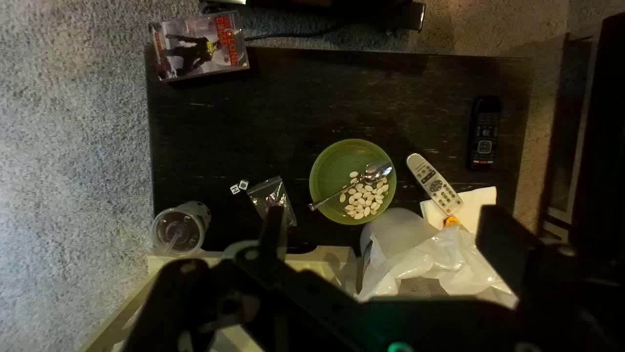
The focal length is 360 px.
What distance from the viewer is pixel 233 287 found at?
0.112m

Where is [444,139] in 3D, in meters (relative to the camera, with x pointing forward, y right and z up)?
(0.762, 0.275, 0.083)

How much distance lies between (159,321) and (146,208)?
1244 mm

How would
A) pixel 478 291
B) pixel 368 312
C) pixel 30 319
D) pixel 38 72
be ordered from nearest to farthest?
pixel 368 312
pixel 478 291
pixel 38 72
pixel 30 319

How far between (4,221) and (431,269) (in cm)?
143.0

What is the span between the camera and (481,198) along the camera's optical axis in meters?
0.785

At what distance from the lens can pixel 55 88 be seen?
45.14 inches

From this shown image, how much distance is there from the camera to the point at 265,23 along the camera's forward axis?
1.119 metres

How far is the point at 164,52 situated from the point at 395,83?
0.467 m

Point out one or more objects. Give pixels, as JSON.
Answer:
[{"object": "clear cup", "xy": [181, 230]}]

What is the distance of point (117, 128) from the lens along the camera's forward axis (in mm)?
1162

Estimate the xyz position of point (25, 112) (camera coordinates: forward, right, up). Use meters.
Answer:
(1.162, -0.939, 0.215)

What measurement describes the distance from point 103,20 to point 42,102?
0.334 metres

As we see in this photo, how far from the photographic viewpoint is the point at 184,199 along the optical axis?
77.9cm

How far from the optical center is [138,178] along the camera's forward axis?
1.193 m

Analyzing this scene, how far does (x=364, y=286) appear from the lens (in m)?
0.522

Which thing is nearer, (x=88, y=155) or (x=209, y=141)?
(x=209, y=141)

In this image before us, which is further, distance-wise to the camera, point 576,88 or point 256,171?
point 576,88
